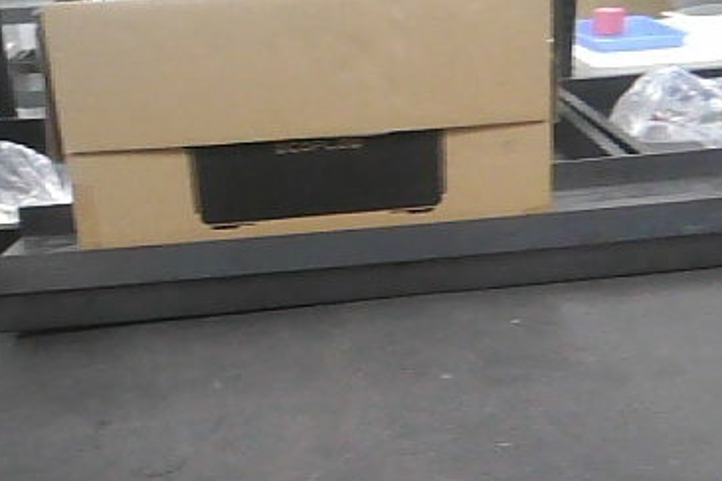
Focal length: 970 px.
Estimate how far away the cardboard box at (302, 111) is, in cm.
89.9
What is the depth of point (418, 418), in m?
0.78
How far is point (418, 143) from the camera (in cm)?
93.5
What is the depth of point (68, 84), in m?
0.87
